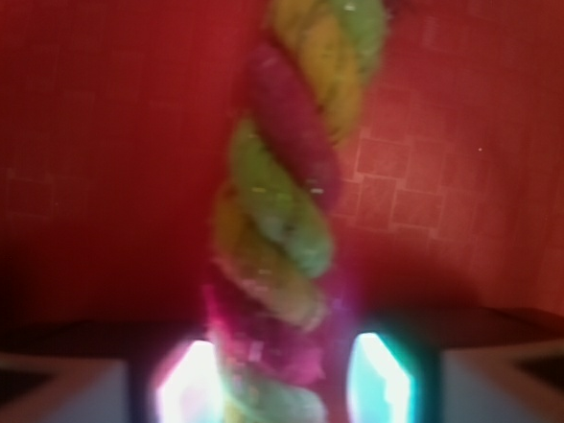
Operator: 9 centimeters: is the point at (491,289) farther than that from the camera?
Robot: no
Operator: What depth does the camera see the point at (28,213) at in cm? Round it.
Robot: roughly 6 centimeters
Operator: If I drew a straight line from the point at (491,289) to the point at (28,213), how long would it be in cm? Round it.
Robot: roughly 10 centimeters
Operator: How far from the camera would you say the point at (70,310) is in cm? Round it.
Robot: roughly 6 centimeters
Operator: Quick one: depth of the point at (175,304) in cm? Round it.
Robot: roughly 6 centimeters
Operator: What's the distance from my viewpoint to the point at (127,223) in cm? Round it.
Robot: roughly 6 centimeters
